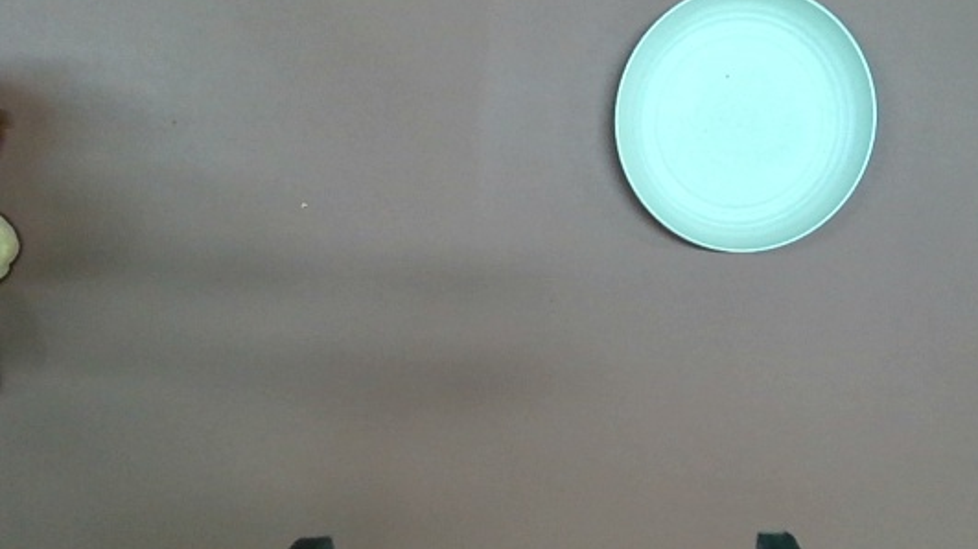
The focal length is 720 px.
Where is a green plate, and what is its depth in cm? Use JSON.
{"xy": [746, 118], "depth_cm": 62.4}
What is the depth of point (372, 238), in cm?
63.4
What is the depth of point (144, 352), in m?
0.65
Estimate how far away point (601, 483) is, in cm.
66.9
